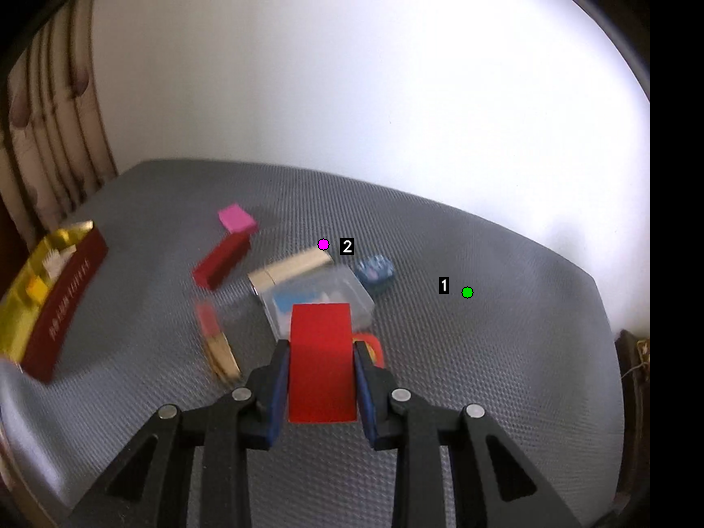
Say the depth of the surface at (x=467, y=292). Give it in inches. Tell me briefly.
Around 9.2 inches.
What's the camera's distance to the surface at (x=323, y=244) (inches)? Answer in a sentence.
The camera is 10.8 inches from the surface at (x=323, y=244).
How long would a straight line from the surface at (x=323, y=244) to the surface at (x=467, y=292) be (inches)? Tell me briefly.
Straight line: 6.5 inches.
